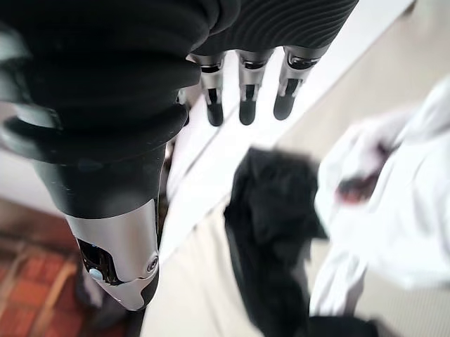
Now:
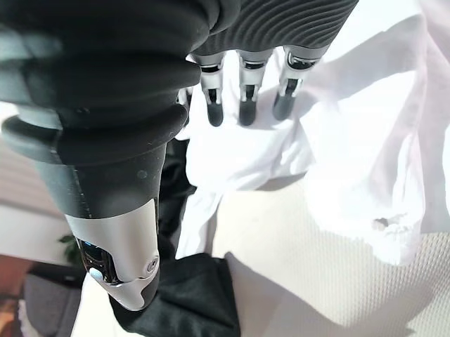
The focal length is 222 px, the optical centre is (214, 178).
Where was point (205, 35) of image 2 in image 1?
on the gripper
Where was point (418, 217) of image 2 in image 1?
out of view
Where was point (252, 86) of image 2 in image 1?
on the gripper
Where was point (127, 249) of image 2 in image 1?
on the gripper
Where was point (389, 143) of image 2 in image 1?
out of view
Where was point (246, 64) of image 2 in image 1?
on the gripper
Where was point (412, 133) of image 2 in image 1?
out of view
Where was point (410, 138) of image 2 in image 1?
out of view
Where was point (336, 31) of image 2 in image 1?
on the gripper
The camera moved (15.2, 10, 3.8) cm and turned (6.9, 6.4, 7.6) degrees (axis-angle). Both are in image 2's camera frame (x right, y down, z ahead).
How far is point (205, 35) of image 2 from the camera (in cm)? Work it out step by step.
In image 1: it moves with the camera, so can't triangulate
Depth by eye ≈ 6.2 cm
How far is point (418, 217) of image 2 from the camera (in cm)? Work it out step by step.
In image 1: out of view, so can't triangulate
Depth by eye ≈ 13.2 cm
